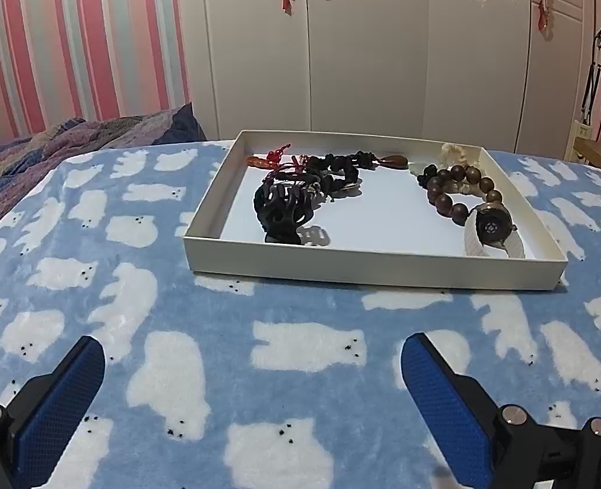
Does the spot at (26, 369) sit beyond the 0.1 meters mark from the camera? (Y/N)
Y
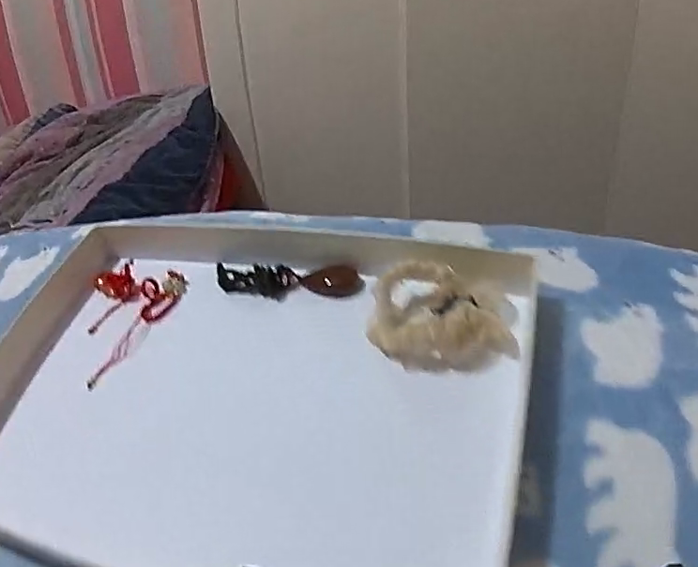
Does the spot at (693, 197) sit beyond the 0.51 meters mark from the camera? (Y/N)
Y
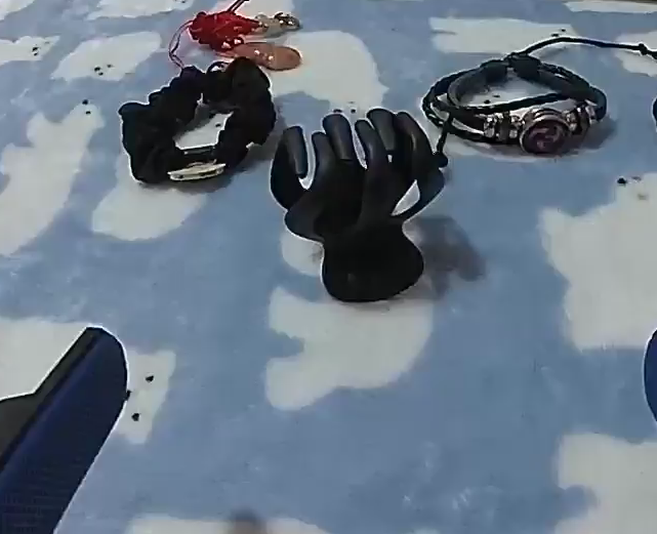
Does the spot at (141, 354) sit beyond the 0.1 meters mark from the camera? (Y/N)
Y
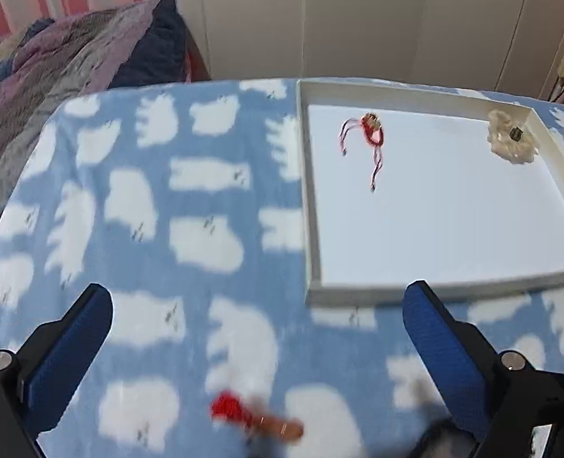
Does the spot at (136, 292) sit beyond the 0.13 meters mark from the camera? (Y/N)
Y
